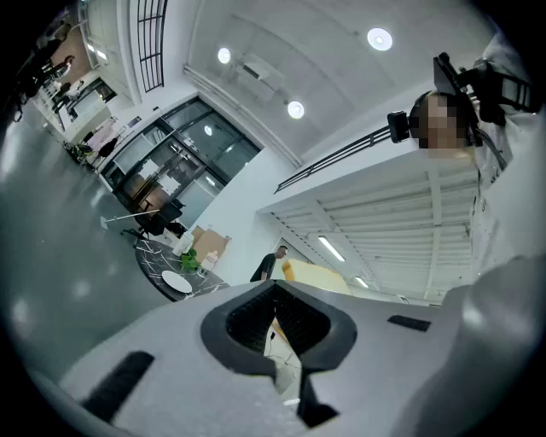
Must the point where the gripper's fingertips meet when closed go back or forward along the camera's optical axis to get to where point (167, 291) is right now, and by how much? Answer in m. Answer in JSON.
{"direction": "forward", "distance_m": 0.250}

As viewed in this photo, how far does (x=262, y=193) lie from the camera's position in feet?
13.488

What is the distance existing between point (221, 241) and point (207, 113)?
15.220 ft

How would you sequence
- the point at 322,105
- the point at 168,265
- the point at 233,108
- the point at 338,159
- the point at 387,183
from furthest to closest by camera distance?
1. the point at 233,108
2. the point at 322,105
3. the point at 338,159
4. the point at 387,183
5. the point at 168,265

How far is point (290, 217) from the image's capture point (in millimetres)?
3755

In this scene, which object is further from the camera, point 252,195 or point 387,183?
point 252,195

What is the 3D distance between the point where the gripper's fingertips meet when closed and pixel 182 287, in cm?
60.6

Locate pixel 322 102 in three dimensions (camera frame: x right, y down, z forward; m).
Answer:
(1.324, -3.110, 2.667)

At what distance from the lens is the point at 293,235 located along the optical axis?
450.6 centimetres

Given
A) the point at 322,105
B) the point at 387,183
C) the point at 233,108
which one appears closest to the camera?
the point at 387,183

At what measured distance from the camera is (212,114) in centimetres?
377.3

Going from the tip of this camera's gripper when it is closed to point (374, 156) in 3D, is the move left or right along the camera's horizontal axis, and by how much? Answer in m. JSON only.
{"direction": "right", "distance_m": 1.159}

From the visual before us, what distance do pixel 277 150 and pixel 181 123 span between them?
3591mm

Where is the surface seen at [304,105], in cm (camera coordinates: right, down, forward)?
(87.8, -326.3, 298.4)

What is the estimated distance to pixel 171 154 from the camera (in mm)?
3114

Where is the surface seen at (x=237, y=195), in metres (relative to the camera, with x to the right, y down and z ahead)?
(-1.085, -0.660, 3.754)

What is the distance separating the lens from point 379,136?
1.535m

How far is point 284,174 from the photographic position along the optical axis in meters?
4.561

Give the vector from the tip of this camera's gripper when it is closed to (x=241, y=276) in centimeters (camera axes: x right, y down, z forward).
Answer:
(-94.5, 166.1, 342.9)

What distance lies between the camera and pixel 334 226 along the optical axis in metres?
2.697

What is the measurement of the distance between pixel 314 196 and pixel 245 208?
233.3 cm

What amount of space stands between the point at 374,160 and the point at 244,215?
3.355 m

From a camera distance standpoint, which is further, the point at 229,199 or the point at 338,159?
the point at 229,199

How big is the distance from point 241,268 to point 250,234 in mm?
1049

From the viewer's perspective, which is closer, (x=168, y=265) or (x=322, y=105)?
(x=168, y=265)

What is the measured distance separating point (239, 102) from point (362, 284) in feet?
26.858

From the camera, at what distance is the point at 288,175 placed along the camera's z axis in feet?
15.219
